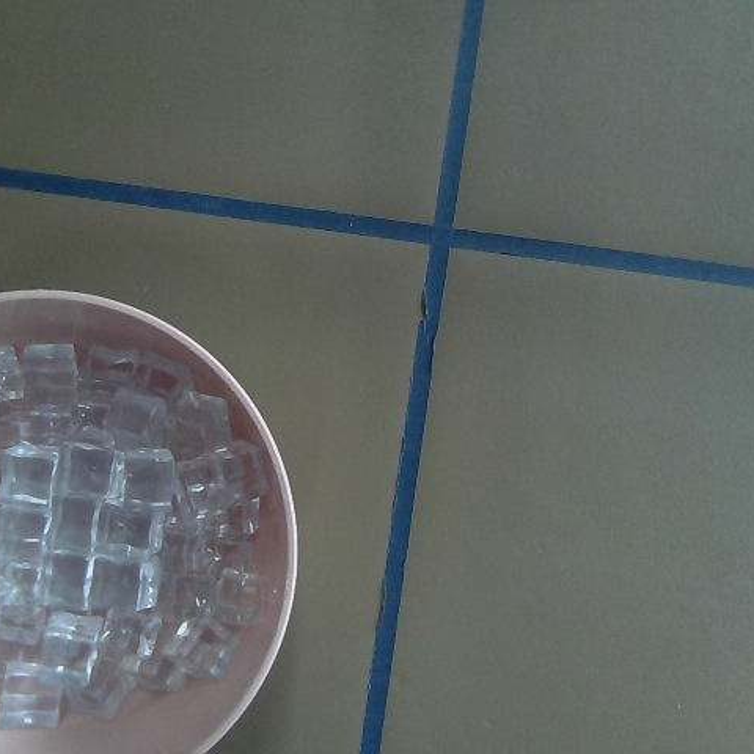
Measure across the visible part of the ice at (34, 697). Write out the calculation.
Actual size ≈ 2.6 cm
Edge pixels: (2, 693), (61, 702)
Size in the image = sqrt((61 - 2)^2 + (702 - 693)^2) = 60 px
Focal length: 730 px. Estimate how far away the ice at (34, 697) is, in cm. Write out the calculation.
Distance = focal length * actual size / size in the image = 730 * 2.6 / 60 = 31.6 cm
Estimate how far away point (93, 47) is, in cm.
38.7
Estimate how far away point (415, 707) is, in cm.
37.2
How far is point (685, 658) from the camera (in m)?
0.373
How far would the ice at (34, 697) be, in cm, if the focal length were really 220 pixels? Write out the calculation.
Distance = focal length * actual size / size in the image = 220 * 2.6 / 60 = 9.5 cm
